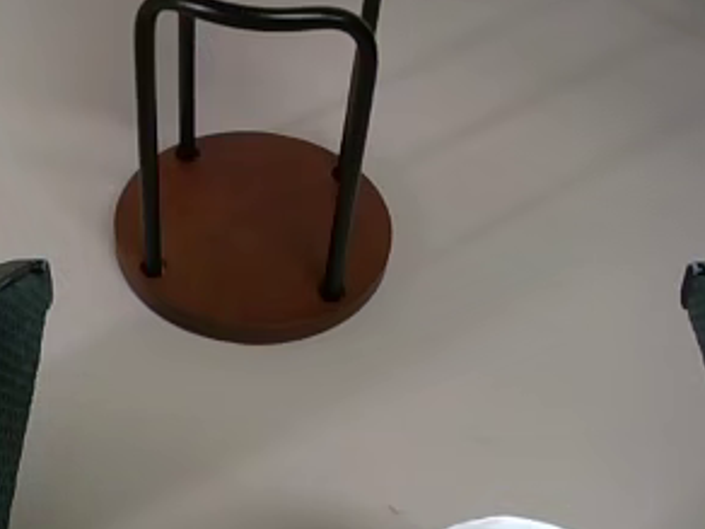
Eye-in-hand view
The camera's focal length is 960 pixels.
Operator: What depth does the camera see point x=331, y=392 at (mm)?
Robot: 325 millimetres
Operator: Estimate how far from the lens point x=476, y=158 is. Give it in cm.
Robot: 41 centimetres
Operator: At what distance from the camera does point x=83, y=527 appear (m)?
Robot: 0.28 metres
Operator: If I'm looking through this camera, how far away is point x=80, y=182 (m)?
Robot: 0.37 metres
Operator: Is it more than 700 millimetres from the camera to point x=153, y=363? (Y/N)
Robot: N
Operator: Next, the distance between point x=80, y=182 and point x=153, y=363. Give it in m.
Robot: 0.09 metres
